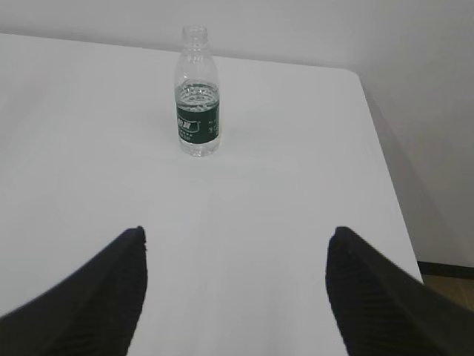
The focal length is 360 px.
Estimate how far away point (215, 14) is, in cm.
69.9
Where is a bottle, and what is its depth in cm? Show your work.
Position in the image: (196, 81)
Endpoints: (195, 26), (198, 155)
Size in the image = √((198 - 195)² + (155 - 26)²) = 129 px
Real size ≈ 17.4 cm
Distance = focal length × real size / size in the image = 360 × 17.4 / 129 = 48.6 cm
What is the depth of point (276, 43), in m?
0.730
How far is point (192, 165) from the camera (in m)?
0.512
